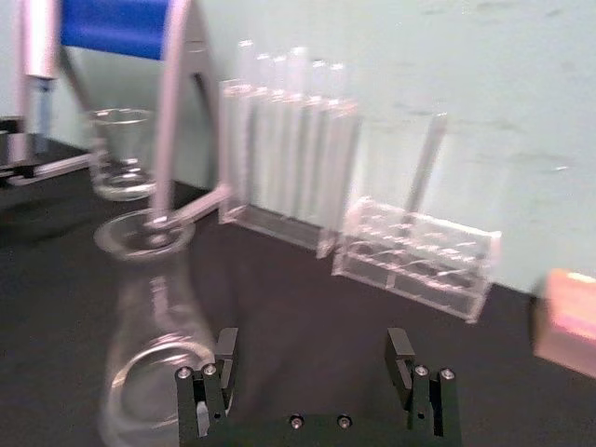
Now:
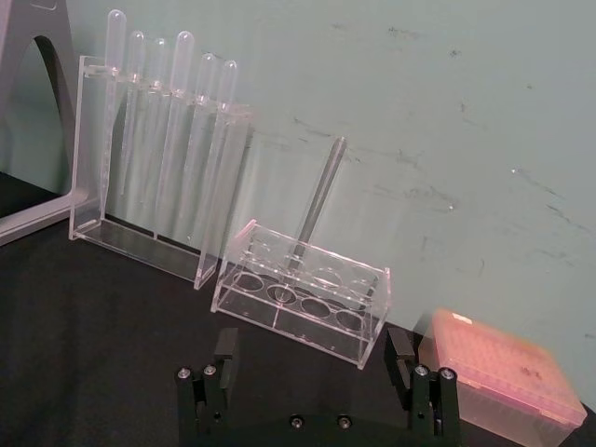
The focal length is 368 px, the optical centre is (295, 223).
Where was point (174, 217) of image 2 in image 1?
[299, 200]
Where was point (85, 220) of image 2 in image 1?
[231, 207]
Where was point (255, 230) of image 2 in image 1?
[365, 206]
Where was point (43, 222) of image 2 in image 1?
[204, 211]
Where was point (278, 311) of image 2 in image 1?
[392, 274]
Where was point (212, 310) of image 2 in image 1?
[333, 274]
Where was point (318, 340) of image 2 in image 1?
[430, 297]
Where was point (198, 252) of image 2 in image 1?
[319, 228]
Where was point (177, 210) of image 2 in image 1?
[300, 194]
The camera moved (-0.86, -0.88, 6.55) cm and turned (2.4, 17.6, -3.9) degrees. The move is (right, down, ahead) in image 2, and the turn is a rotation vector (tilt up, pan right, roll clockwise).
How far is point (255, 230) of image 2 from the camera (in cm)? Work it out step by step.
Match in image 1: (365, 206)
Lens distortion: small
Without the rotation = (365, 206) rotated by (-2.4, -17.6, 3.9) degrees = (251, 223)
Parallax in y = 223 - 230 = -7 px, too small to triangulate
Depth ≈ 40.9 cm
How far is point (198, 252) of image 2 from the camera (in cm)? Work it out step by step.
Match in image 1: (319, 228)
Lens distortion: small
Without the rotation = (319, 228) rotated by (-2.4, -17.6, 3.9) degrees = (203, 242)
Parallax in y = 242 - 252 = -10 px
Pixels from centre = 242 - 223 = 19 px
Depth = (focal length × move down - pixels from centre × move ahead) / parallax = (368 × (-0.88) - 19 × 6.55) / (-10) = (-323.84 - 124.45) / (-10) = -448.29 / (-10) = 44.8 cm
